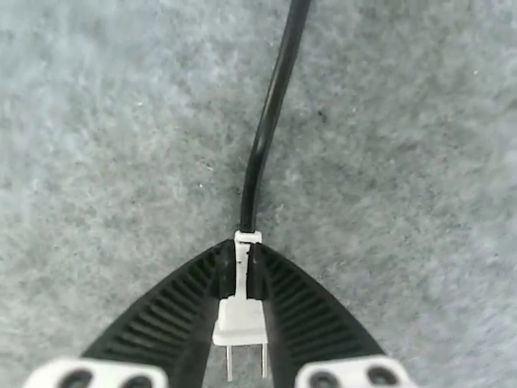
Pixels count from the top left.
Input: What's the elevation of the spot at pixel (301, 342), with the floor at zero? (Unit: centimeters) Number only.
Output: 5.0
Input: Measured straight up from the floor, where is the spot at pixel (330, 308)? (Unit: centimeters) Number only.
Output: 4.0
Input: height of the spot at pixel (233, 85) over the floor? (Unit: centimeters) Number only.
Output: 0.0
